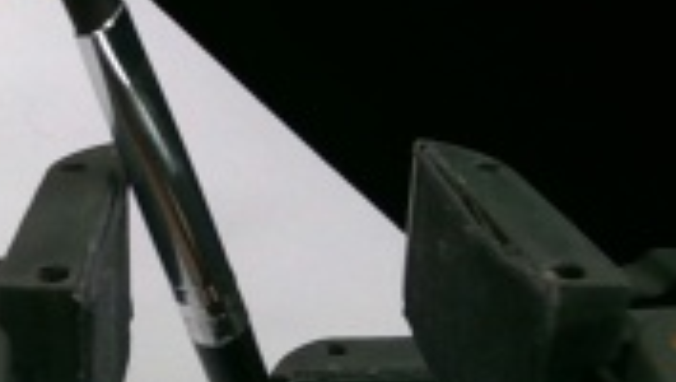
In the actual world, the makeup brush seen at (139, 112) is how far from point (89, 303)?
0.8 inches.
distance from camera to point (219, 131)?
19.2 inches.
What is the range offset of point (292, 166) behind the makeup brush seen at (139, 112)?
16.7 inches.
